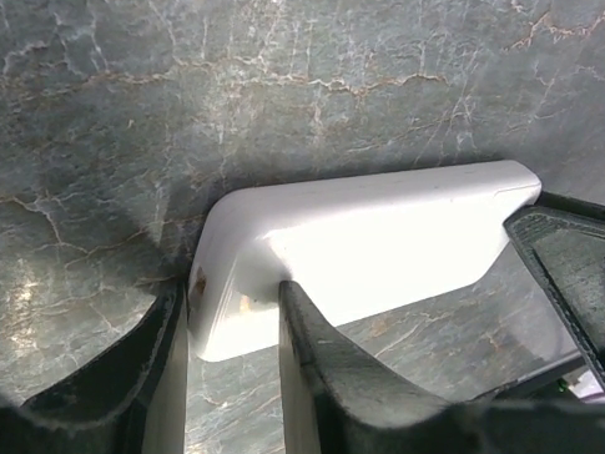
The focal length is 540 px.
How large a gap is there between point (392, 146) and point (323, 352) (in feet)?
0.275

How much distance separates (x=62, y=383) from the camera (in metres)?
0.078

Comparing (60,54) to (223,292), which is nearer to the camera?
(60,54)

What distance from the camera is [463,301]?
0.938 ft

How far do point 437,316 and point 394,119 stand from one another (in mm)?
151

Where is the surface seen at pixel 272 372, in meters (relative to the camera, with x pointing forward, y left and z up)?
(0.217, 0.012, -0.058)

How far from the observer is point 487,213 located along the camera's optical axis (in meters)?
0.188

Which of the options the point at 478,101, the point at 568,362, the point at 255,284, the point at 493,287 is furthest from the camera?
the point at 568,362

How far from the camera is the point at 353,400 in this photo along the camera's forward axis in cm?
7.2

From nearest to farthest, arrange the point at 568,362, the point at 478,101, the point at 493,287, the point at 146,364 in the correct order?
the point at 146,364, the point at 478,101, the point at 493,287, the point at 568,362

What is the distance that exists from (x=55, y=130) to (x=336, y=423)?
7.4 centimetres

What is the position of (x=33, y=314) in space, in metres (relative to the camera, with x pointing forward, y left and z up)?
(0.123, 0.065, -0.021)

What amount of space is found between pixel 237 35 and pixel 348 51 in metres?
0.031

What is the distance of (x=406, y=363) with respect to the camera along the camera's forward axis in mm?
301

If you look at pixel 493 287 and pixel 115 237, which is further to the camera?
pixel 493 287

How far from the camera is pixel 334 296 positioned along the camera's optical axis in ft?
0.544

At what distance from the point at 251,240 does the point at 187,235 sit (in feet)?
0.061

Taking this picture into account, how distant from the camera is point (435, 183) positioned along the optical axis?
17.0cm

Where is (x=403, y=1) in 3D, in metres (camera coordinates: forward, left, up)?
(0.127, -0.023, 0.052)

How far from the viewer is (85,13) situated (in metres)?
0.087

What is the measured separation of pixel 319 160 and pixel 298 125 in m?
0.016

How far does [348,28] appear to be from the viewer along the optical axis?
0.122 m
